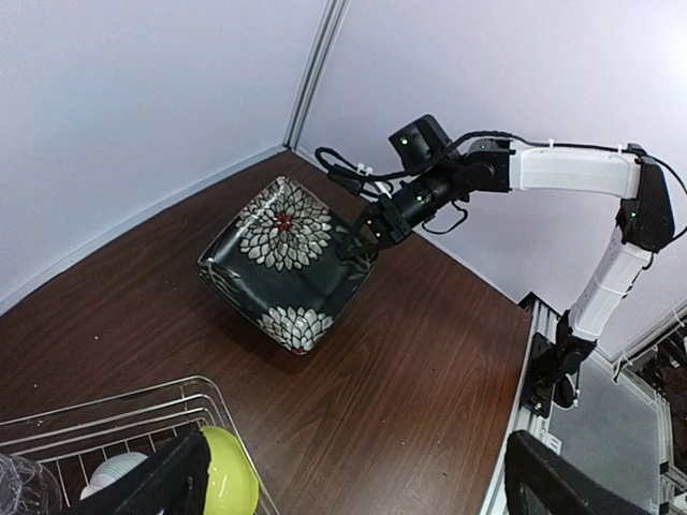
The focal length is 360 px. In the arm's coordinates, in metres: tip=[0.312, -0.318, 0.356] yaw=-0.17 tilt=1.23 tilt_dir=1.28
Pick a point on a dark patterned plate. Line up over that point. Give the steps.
Dark patterned plate: at (273, 263)
Where the gripper would land: below the picture
Error right in the picture ~ -0.034 m
Error up in the picture ~ 0.309 m
Picture right, in the arm's axes = (cos(yaw), sin(yaw)) = (cos(-0.17), sin(-0.17)) = (0.986, -0.169)
Picture up, in the arm's axes = (-sin(yaw), cos(yaw)) = (0.169, 0.986)
Move = error right * picture right + error up * picture up = -0.034 * (0.986, -0.169) + 0.309 * (0.169, 0.986) = (0.019, 0.310) m
Target = tip + move = (0.312, -0.318) + (0.019, 0.310) = (0.331, -0.008) m
Length of the move = sqrt(0.019**2 + 0.310**2) = 0.311 m
Lined up to begin with (within 0.02 m)? 0.311 >= 0.02, so no
